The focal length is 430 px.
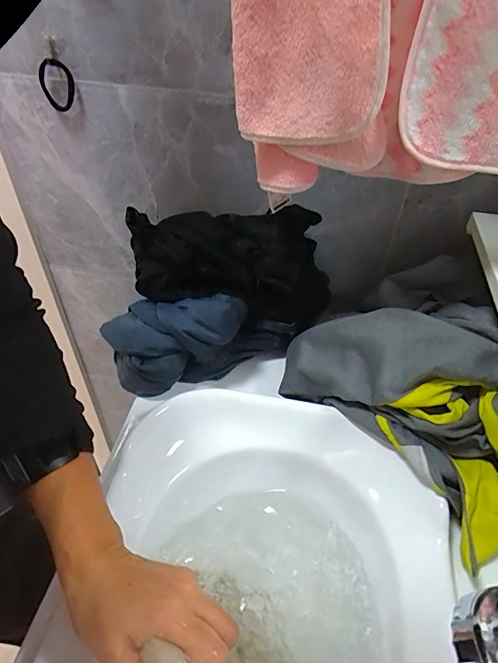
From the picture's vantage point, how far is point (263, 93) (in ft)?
1.138

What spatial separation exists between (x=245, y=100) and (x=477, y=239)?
278 millimetres

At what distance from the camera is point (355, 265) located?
665mm

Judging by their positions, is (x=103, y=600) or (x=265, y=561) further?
(x=265, y=561)

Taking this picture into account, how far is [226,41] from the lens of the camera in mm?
461

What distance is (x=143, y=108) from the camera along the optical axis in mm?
526

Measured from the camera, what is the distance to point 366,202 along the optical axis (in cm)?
57.4

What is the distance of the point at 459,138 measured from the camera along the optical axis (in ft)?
1.081

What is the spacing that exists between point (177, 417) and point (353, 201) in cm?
36.2

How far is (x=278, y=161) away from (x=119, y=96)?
261 mm

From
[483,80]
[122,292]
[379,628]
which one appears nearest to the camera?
[483,80]

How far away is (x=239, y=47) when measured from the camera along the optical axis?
33.7cm

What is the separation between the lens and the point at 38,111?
549 mm

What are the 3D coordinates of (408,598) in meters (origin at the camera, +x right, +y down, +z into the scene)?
(0.161, 0.271, 0.433)

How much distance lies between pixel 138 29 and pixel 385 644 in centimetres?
69.1

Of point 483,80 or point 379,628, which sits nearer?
point 483,80

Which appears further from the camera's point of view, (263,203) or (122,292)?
(122,292)

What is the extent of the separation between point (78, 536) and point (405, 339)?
14.13 inches

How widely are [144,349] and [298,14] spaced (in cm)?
36.7

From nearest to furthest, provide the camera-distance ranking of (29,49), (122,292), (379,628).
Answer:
(379,628), (29,49), (122,292)

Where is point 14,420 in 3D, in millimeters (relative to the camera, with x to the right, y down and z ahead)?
(-184, 70, 336)

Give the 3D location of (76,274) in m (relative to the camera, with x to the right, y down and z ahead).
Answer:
(-0.298, -0.099, 0.740)

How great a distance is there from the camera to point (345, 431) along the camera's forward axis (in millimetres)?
507
